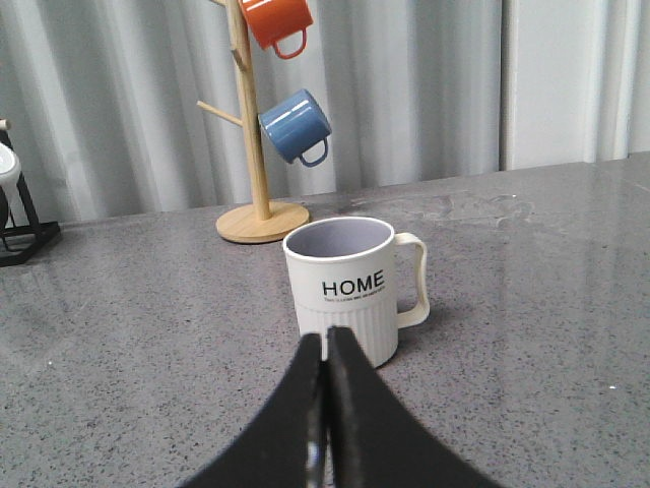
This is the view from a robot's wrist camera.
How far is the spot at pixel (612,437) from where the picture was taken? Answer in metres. 0.291 m.
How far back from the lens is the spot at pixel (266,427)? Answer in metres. 0.075 m.
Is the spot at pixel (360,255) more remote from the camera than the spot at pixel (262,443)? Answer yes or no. Yes.
